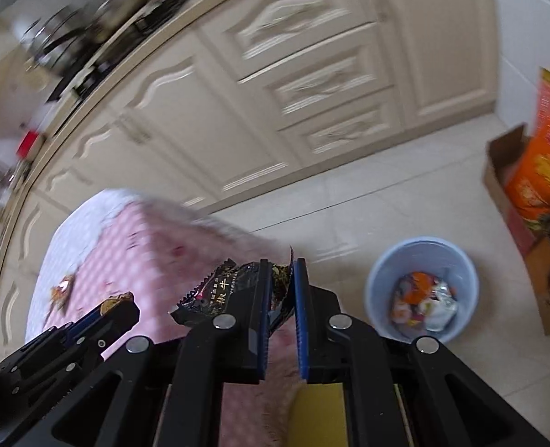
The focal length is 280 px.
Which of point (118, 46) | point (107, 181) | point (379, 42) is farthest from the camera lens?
point (107, 181)

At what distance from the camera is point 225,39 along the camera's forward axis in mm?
594

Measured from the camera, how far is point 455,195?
796mm

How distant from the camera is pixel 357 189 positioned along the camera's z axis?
1000mm

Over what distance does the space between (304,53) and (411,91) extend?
371 mm

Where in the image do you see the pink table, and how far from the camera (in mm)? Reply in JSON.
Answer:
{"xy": [152, 244], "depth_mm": 287}

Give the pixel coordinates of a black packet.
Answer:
[230,287]

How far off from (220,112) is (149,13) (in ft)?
1.642

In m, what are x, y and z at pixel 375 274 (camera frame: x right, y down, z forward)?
(0.219, 0.116, 0.588)

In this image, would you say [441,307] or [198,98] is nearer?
[441,307]

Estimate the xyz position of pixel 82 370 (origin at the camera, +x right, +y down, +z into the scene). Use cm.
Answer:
(-9.7, 7.7, 10.4)

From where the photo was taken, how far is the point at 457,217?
0.768 metres

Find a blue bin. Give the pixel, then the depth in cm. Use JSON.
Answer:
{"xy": [421, 287], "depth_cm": 68.6}

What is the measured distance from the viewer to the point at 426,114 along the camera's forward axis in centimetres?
82.4

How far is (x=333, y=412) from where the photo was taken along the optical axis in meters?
0.290

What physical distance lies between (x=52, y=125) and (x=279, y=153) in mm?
1575

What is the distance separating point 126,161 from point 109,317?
982 mm

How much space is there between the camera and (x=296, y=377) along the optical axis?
46.0 cm

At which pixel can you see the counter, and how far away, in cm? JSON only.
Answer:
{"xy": [161, 36], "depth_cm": 56.1}

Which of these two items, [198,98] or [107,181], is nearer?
[198,98]

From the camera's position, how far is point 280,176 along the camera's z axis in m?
1.103
